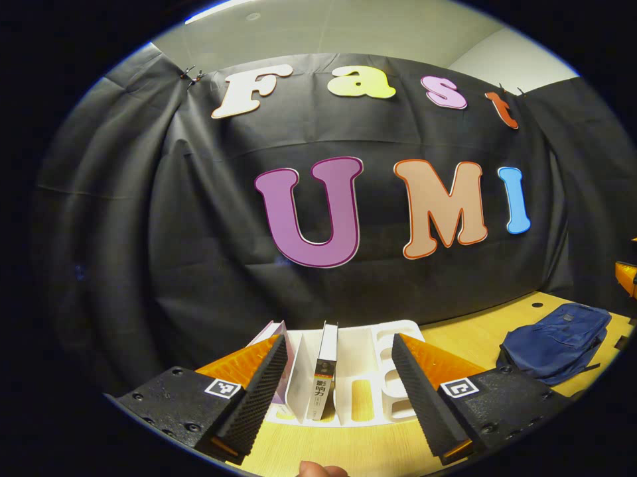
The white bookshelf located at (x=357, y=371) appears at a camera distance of 45 centimetres.
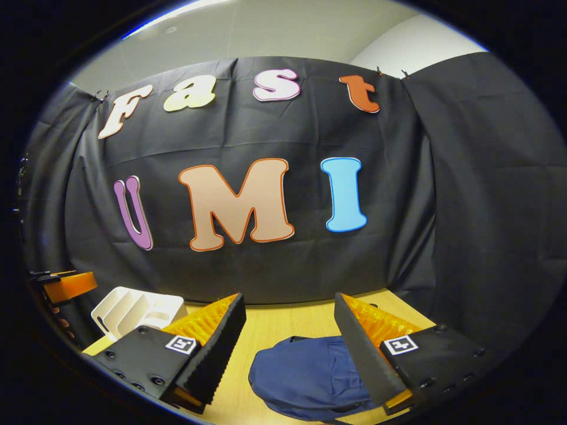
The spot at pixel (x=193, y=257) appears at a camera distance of 59 centimetres.
